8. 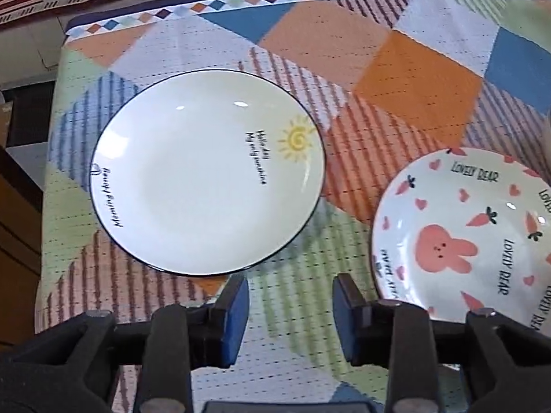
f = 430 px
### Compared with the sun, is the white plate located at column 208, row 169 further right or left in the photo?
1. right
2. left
2

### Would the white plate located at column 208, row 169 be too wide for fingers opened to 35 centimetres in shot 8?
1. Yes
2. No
2

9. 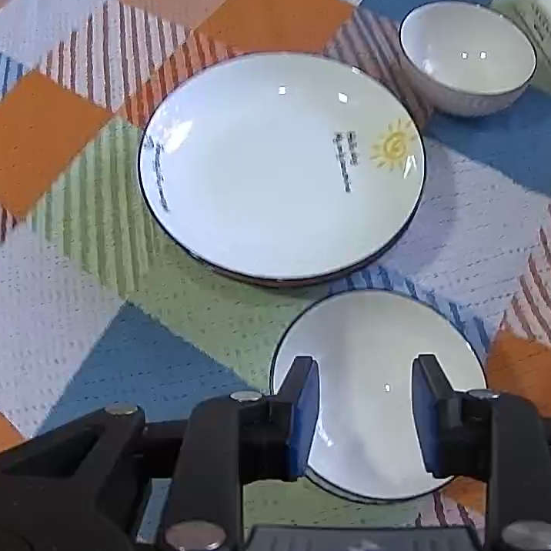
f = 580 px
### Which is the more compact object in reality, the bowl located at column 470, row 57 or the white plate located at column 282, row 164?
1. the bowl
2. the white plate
1

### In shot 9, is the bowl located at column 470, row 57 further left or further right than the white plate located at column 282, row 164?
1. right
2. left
1

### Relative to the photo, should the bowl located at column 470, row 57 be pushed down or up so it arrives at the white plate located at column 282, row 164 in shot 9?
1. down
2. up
1

